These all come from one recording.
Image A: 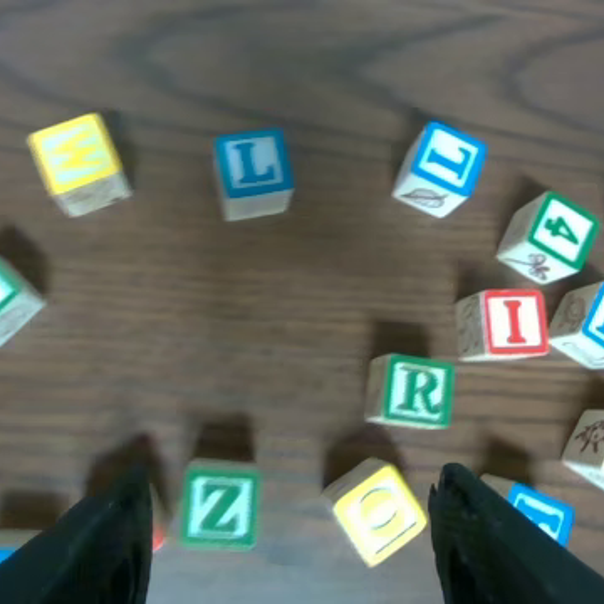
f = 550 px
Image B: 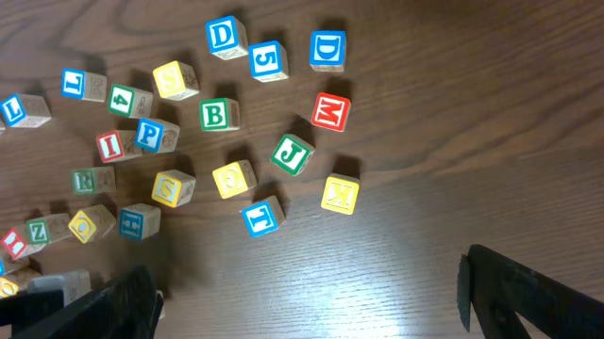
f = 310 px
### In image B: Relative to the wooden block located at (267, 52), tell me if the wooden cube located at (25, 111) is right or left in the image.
left

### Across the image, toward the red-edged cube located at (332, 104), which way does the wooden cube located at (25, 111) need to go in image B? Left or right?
right

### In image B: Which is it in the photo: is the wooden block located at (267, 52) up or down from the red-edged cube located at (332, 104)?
up

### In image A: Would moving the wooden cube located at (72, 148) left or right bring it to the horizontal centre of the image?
right

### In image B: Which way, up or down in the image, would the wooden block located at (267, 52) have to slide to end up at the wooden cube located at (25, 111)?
down

